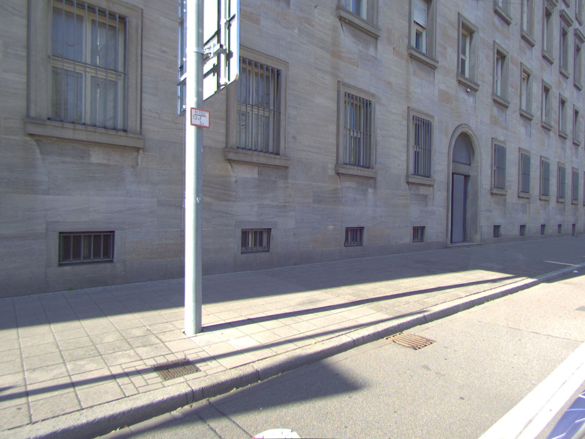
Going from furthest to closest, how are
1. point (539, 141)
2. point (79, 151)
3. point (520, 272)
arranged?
point (539, 141) > point (520, 272) > point (79, 151)

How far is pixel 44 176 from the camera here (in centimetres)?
568

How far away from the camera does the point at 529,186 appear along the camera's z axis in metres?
18.8

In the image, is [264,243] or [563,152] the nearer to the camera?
[264,243]

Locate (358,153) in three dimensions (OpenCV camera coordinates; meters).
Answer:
(1.98, -1.92, 10.84)

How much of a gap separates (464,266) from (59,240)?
916 centimetres

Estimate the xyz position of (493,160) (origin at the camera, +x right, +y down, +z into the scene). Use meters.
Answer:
(9.03, -2.56, 16.09)

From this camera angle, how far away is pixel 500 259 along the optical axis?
1101cm

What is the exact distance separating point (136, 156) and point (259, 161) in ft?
8.50

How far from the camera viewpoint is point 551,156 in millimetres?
20963

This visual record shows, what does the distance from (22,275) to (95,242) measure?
3.67 feet

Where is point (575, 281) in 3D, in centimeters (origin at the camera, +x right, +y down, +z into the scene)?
(659, 140, 835)

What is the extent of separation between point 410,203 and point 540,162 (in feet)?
42.0

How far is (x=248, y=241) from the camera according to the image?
8292mm

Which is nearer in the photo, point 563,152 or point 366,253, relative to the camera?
point 366,253

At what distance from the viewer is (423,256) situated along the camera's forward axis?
10.8 m

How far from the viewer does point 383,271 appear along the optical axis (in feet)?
27.2

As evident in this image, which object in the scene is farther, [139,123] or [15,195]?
[139,123]

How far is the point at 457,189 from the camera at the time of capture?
1451cm

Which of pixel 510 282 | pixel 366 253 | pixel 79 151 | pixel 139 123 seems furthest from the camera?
pixel 366 253

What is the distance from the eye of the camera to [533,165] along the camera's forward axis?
19.3 metres

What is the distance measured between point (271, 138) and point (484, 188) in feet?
36.4

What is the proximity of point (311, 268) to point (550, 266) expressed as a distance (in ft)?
23.1
